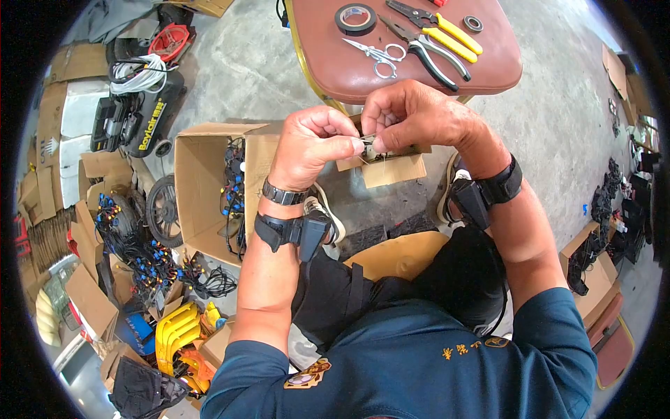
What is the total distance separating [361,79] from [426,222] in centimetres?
50.6

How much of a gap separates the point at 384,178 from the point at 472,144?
439mm

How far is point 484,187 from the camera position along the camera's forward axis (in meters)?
0.215

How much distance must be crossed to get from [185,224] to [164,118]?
0.623 metres

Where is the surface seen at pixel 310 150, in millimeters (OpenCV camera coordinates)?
(-31, -64, 212)

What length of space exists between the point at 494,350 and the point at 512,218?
0.156 meters

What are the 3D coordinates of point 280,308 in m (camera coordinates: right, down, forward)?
(-0.094, 0.148, 0.300)

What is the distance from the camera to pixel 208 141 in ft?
2.207

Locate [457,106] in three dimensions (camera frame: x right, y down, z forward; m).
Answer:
(0.122, -0.111, 0.179)

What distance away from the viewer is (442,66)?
0.228m

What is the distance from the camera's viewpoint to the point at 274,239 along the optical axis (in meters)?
0.252

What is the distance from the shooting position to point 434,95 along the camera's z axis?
0.181 m

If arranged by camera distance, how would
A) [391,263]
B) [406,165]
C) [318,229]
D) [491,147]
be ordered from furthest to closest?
[406,165]
[391,263]
[318,229]
[491,147]

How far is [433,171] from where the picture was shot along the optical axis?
70.9 cm

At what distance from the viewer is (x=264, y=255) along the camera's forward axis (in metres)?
0.276

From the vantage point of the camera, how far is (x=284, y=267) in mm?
289

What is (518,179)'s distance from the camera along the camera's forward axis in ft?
0.591

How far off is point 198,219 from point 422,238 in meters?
0.794

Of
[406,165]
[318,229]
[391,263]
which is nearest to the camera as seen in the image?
[318,229]

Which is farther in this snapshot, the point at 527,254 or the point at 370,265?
the point at 370,265

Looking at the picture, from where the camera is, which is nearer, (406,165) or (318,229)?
(318,229)

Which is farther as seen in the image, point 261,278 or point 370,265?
point 370,265

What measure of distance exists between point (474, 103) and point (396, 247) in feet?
1.975
